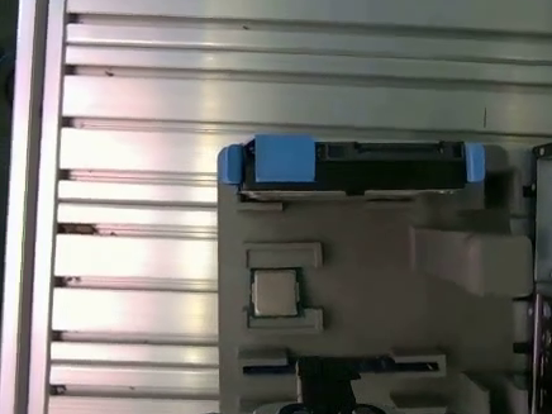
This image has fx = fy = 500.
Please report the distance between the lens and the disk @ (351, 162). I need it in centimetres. Estimated at 22.2 centimetres.
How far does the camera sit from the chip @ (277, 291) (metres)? Somewhere near 0.361 metres.
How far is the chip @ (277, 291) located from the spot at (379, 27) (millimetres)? 215 millimetres or so.
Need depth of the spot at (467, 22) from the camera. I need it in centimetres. 37.7 centimetres from the camera.
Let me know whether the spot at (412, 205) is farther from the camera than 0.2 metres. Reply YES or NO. YES
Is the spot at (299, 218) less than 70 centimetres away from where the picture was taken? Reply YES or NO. YES
